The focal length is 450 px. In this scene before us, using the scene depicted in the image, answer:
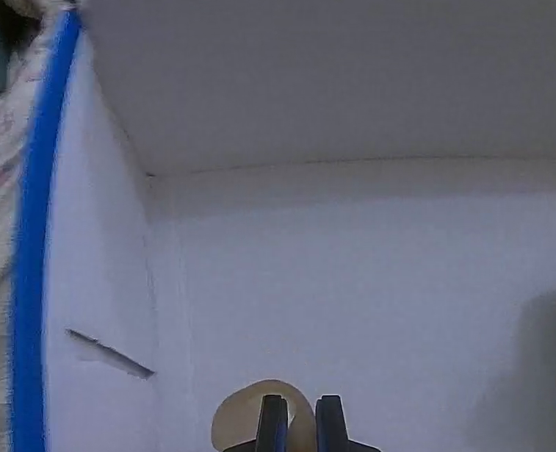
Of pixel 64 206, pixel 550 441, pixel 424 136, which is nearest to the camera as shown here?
pixel 64 206

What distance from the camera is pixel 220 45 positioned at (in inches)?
6.50

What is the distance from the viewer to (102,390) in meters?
0.131

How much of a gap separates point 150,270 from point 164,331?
1.24 inches

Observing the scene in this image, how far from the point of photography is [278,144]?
0.747 feet

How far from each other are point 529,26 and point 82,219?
0.613ft

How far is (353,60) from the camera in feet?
0.585

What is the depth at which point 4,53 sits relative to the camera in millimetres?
403

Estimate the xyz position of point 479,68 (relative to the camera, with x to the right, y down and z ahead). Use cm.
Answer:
(8.9, -7.4, 18.2)

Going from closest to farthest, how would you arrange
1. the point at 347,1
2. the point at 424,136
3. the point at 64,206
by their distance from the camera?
the point at 64,206 < the point at 347,1 < the point at 424,136

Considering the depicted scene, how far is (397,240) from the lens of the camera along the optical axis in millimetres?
224

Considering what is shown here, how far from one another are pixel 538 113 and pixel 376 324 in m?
0.143

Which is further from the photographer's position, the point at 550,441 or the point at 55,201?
the point at 550,441

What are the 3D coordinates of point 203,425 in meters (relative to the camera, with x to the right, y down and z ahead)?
(-0.035, 0.088, 0.188)

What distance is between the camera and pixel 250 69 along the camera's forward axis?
178 mm

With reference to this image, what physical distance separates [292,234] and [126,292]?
0.089 metres

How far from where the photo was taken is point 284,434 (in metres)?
0.098

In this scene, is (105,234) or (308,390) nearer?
(105,234)

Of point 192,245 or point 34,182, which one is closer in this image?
point 34,182

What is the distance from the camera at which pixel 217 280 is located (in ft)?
0.713

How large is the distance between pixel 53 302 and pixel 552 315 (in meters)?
0.228

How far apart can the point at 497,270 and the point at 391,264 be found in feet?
0.192

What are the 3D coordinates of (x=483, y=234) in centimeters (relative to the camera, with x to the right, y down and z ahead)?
(11.0, 0.2, 22.5)
